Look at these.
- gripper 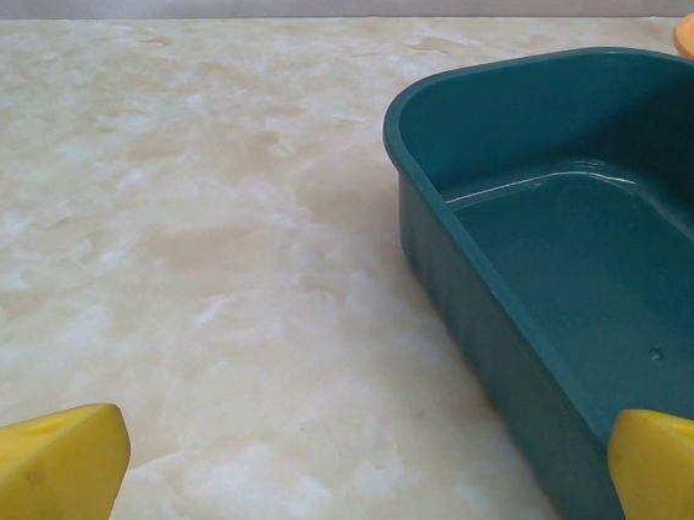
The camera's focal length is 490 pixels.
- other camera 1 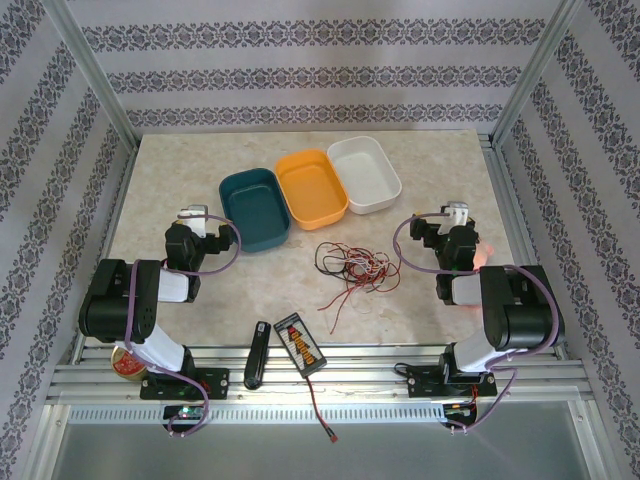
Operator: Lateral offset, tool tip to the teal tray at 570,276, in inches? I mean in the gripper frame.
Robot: right: 3.5
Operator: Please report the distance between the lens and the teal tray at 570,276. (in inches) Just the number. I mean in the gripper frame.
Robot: 8.3
